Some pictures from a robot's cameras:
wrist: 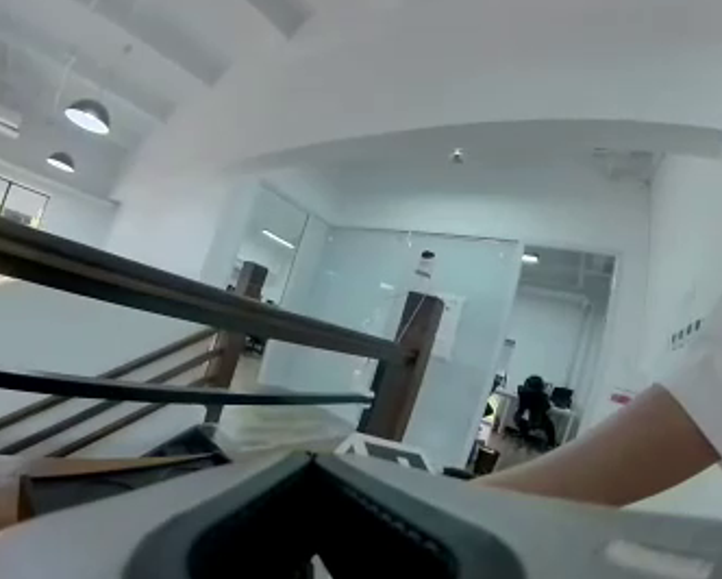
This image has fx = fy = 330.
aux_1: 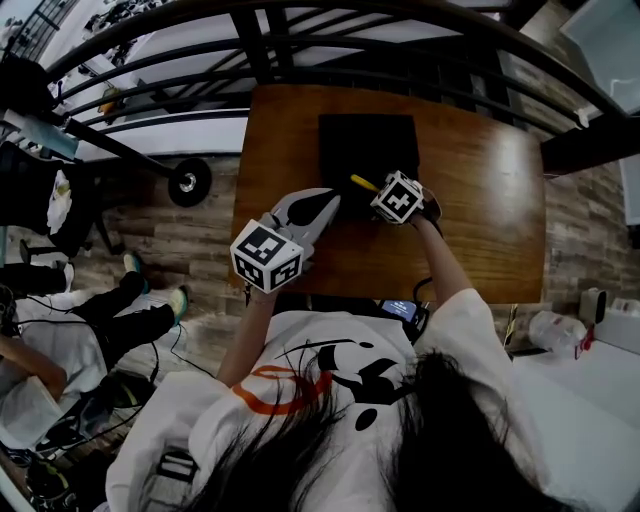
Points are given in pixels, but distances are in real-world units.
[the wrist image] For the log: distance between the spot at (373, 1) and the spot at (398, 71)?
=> 3.5 ft
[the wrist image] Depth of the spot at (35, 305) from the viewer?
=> 4.0 ft
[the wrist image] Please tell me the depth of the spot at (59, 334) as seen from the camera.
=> 4.4 ft
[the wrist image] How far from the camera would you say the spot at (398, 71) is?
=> 6.2 ft
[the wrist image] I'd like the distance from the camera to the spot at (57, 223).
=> 12.2 ft
